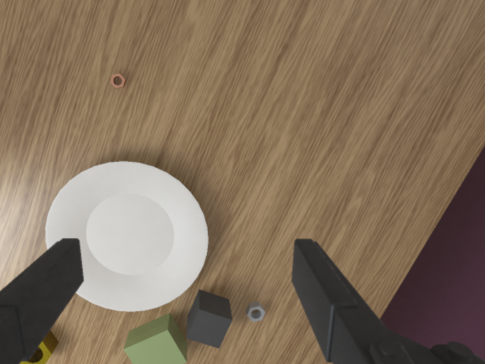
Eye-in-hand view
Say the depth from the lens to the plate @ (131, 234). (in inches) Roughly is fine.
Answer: About 14 in.
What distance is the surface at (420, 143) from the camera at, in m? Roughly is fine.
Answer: 0.37 m.
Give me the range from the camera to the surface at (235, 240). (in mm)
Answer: 373 mm or so.
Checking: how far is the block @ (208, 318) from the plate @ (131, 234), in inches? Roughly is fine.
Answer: Roughly 5 in.
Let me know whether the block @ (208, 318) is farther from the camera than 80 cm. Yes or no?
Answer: No
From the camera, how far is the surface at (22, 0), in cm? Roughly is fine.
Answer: It's about 29 cm away.
